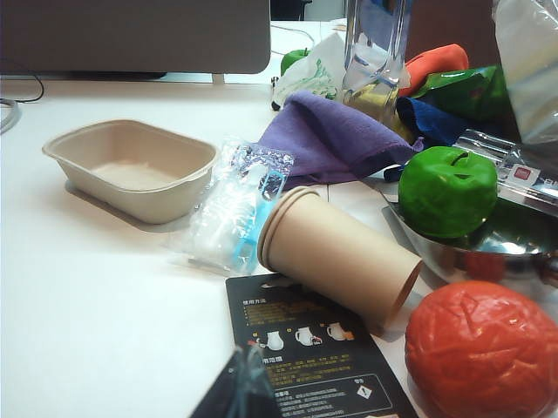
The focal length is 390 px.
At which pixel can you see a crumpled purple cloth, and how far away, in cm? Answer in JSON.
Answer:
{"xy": [331, 139], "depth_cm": 44.4}

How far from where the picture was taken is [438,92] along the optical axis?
19.26 inches

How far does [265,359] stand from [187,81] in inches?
26.10

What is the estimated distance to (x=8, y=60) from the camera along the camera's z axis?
766 millimetres

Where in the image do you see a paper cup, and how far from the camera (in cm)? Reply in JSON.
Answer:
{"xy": [342, 255], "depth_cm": 26.0}

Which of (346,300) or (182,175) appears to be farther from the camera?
(182,175)

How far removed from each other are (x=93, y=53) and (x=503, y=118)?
698 millimetres

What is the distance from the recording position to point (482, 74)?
450mm

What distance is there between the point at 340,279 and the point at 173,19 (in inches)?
24.34

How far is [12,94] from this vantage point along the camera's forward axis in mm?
716

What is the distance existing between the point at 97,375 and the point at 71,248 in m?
0.145

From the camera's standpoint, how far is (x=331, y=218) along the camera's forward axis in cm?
27.3

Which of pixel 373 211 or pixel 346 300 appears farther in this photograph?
pixel 373 211

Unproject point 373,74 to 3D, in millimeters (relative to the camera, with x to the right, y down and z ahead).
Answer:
(92, -143, 418)

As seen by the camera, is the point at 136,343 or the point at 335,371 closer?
the point at 335,371

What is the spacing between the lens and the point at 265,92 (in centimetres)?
72.2

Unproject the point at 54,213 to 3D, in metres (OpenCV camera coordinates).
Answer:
(-0.232, 0.004, 0.399)

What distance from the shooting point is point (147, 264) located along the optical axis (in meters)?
0.335

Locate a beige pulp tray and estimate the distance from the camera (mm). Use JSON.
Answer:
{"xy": [131, 167], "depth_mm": 473}

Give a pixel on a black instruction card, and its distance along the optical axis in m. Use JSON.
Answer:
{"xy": [309, 348], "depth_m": 0.254}

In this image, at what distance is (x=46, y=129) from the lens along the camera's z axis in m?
0.578

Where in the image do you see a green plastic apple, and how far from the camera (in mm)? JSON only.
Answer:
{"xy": [446, 191], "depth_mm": 320}
